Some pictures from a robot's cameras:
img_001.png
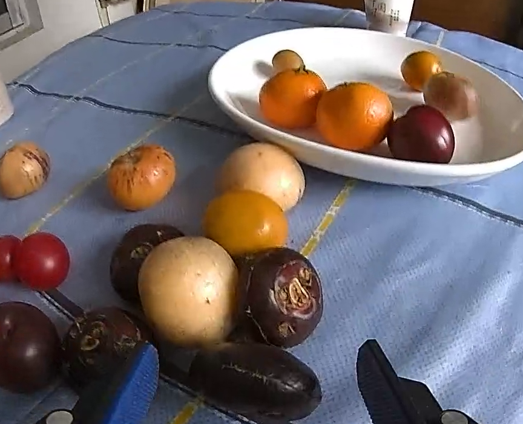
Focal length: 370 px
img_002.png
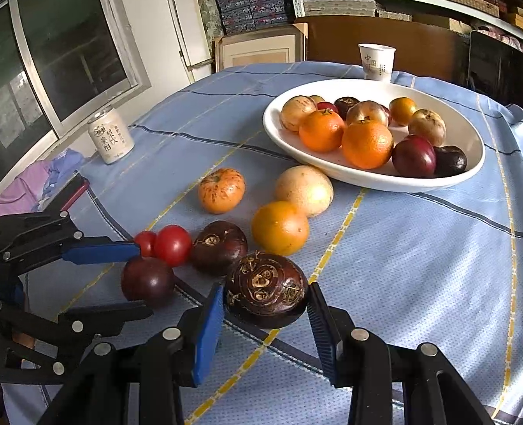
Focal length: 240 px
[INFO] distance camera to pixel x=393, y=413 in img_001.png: 0.08 m
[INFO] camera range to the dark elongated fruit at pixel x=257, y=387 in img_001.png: 0.10 m
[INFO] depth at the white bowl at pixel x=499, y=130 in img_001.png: 0.25 m
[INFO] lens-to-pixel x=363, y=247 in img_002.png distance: 0.16 m
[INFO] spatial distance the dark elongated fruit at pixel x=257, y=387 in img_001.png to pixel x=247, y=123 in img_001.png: 0.15 m
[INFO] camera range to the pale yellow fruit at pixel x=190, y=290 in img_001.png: 0.13 m
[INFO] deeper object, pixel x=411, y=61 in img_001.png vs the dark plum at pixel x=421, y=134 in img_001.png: pixel x=411, y=61 in img_001.png
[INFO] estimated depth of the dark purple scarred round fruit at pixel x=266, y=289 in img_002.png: 0.11 m
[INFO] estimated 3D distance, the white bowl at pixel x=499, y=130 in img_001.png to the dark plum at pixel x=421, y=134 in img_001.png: 0.11 m
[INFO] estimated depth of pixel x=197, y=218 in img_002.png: 0.21 m
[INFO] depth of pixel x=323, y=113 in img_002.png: 0.21 m
